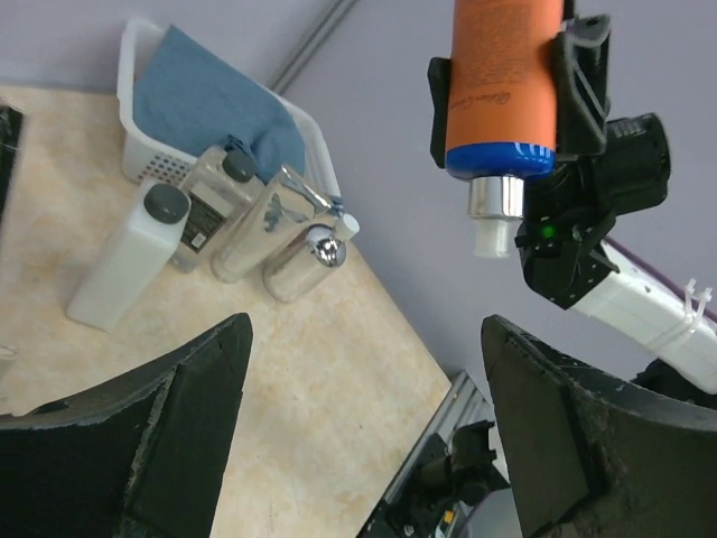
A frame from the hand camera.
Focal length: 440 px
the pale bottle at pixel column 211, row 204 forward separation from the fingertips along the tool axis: 28.9 cm
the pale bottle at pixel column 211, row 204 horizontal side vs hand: left
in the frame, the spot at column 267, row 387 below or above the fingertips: below
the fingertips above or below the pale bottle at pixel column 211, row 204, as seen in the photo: below
